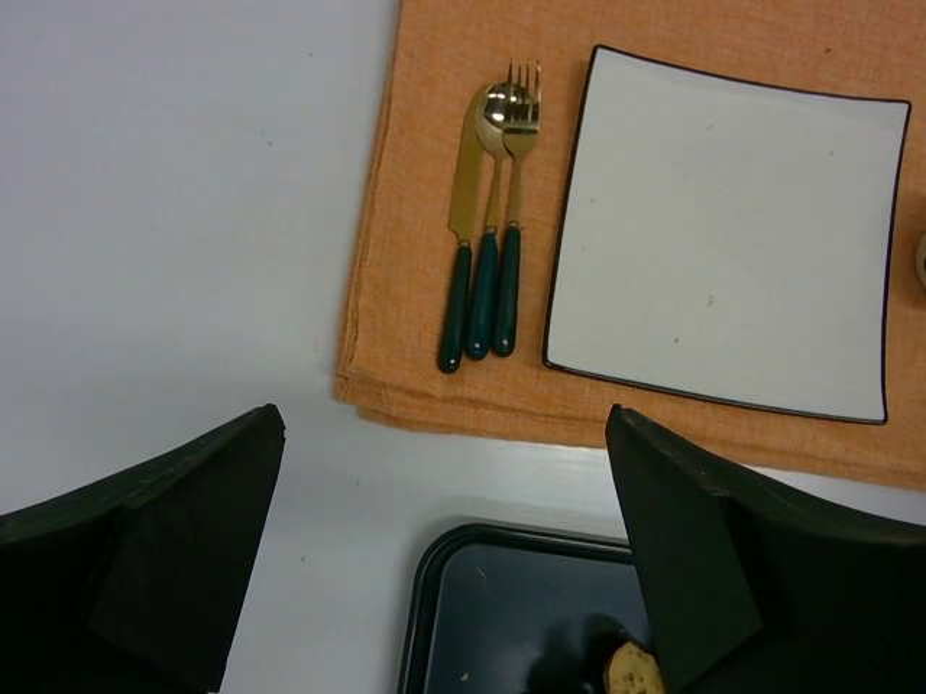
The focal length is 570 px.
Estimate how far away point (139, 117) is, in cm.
38.6
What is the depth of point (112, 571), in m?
0.079
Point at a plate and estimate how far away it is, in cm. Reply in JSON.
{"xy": [725, 246], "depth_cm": 36.9}
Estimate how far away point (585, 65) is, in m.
0.384
